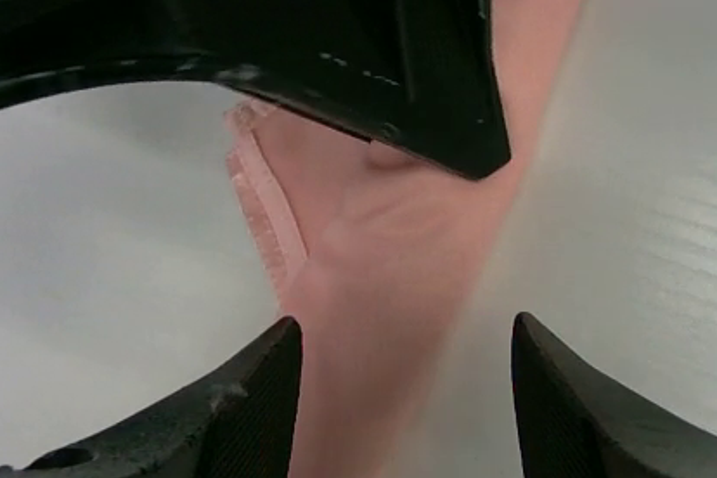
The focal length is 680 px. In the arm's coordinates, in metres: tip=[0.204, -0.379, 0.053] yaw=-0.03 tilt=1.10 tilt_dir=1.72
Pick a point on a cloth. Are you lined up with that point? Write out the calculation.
Cloth: pixel (373, 241)
Spot straight below the gripper: (441, 338)
Offset right in the picture ≈ -0.013 m
Offset up in the picture ≈ 0.024 m
Picture right, in the arm's axes = (cos(yaw), sin(yaw)) = (cos(-0.03), sin(-0.03)) = (1.000, -0.030)
Picture up, in the arm's axes = (-sin(yaw), cos(yaw)) = (0.030, 1.000)
Move = offset right · picture right + offset up · picture up = -0.013 · (1.000, -0.030) + 0.024 · (0.030, 1.000) = (-0.012, 0.024) m
Target = tip + move = (0.204, -0.379) + (-0.012, 0.024) = (0.192, -0.355) m
Length of the move = √((-0.012)² + 0.024²) = 0.027 m
Lined up (within 0.02 m)? 0.027 ≥ 0.02, so no
